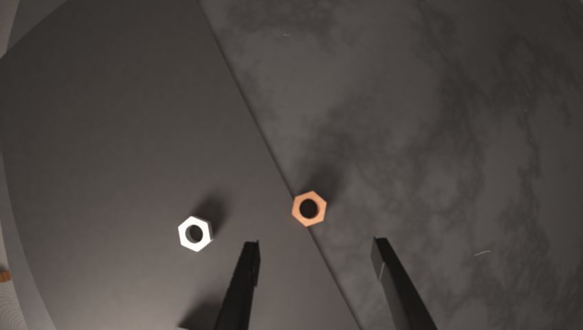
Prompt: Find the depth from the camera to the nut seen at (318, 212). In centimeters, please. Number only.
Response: 17.1

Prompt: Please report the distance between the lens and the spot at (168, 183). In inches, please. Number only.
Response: 7.0

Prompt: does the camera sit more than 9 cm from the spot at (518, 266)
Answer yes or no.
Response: yes

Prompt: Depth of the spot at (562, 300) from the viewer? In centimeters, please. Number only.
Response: 17.9

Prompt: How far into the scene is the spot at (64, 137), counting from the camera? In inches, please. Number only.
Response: 7.0

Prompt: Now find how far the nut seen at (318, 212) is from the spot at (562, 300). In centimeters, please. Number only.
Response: 30.9

